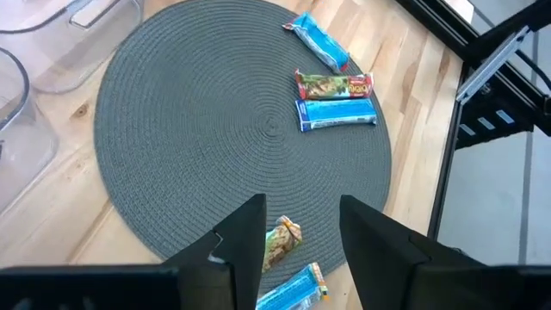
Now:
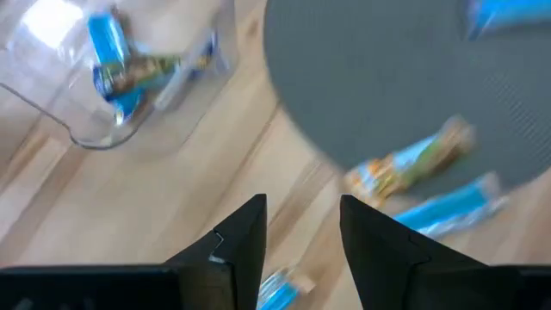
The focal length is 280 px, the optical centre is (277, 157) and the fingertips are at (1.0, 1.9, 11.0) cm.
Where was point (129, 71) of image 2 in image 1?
out of view
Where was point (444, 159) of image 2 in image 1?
[278, 254]
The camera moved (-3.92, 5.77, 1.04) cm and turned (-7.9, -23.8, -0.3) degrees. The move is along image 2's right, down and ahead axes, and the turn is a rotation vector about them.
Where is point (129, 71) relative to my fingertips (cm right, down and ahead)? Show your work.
In image 1: out of view, so can't triangulate
Depth by eye ~ 26.5 cm
Right of the camera ~ -14.2 cm
Down from the camera ~ -8.3 cm
Offset = (right, down, depth) - fingertips = (-14.2, -8.3, 26.5) - (1.0, 1.9, 11.0) = (-15.2, -10.2, 15.5) cm
Between the fingers? no
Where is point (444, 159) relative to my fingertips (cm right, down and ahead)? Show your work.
In image 1: (278, 254)
Lens distortion: small
Without the rotation = (278, 254) rotated by (7.9, 23.8, 0.3) degrees = (399, 219)
Parallax in y = 219 - 159 = 60 px
Pixels from centre = 219 - 157 = 62 px
Depth = (focal length * move down - pixels from centre * move ahead) / parallax = (280 * 5.77 - 62 * 1.04) / 60 = (1615.6 - 64.48) / 60 = 1551.12 / 60 = 25.9 cm
Right of the camera ~ 15.6 cm
Down from the camera ~ 0.2 cm
Offset = (right, down, depth) - fingertips = (15.6, 0.2, 25.9) - (1.0, 1.9, 11.0) = (14.6, -1.7, 14.9) cm
Between the fingers? no
